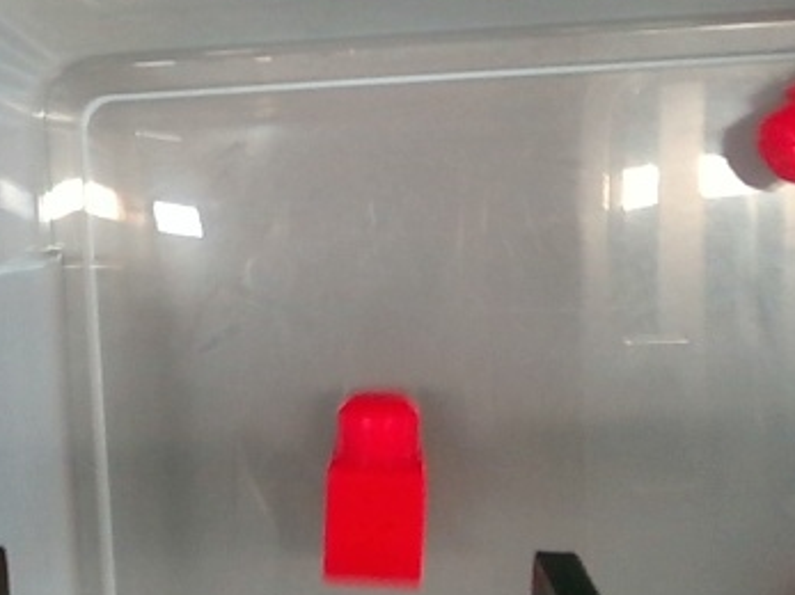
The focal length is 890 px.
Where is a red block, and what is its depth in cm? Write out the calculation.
Pixel: (376, 497)
Edge pixels: (375, 390), (375, 584)
Size in pixels = 584 - 390 = 194 px
Physical size ≈ 6.0 cm
Depth = focal length × physical size / size in pixels = 890 × 6.0 / 194 = 27.5 cm
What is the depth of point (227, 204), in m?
0.308
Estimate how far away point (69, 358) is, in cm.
31.5
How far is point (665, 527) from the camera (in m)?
0.300
